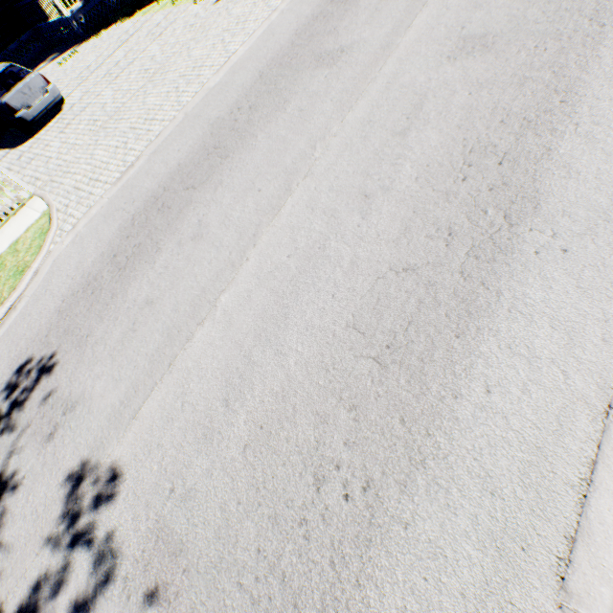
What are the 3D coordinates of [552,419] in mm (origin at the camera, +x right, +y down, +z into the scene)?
(1927, 883, 2404)

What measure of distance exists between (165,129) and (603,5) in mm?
8173

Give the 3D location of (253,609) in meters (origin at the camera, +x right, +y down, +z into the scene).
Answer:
(-0.43, 2.45, 2.48)

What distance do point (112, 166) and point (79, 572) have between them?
7.80 meters

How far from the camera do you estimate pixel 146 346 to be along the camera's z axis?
424cm

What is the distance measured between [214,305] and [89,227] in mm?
4267

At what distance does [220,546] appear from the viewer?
9.10ft

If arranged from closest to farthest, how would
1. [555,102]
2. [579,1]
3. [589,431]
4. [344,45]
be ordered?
[589,431], [555,102], [579,1], [344,45]

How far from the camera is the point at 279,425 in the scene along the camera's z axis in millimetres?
3104

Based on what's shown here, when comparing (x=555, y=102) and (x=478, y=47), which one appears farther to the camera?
(x=478, y=47)

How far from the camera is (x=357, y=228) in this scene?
395 cm

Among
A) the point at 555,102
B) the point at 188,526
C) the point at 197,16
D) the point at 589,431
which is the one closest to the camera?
the point at 589,431

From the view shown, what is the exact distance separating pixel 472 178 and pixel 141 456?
5065 millimetres

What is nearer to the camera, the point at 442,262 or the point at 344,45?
the point at 442,262

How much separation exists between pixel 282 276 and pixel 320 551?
9.37 feet

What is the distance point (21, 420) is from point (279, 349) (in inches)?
160

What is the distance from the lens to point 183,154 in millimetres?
6469

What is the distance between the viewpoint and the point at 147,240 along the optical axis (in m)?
5.42

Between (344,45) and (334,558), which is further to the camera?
(344,45)

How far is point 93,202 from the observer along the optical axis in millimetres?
6863

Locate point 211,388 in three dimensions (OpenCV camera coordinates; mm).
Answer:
(-1111, 954, 3572)

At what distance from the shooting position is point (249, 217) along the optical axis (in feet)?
15.6

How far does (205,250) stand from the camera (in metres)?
4.75
